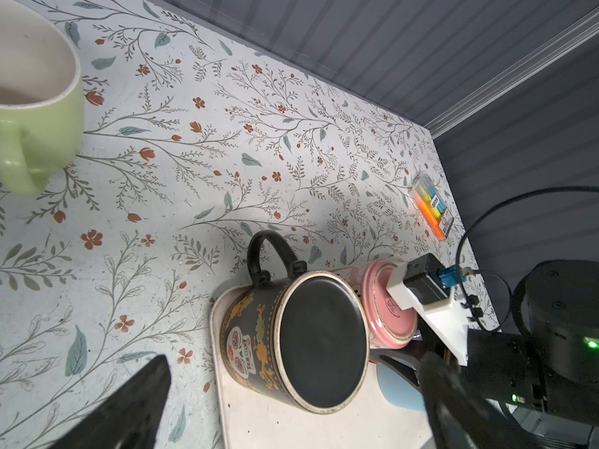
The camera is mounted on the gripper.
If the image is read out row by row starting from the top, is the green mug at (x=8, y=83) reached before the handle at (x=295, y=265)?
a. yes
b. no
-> a
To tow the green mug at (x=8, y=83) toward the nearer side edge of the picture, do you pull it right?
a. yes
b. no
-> b
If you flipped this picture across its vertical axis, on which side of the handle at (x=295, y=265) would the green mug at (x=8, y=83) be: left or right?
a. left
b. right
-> b
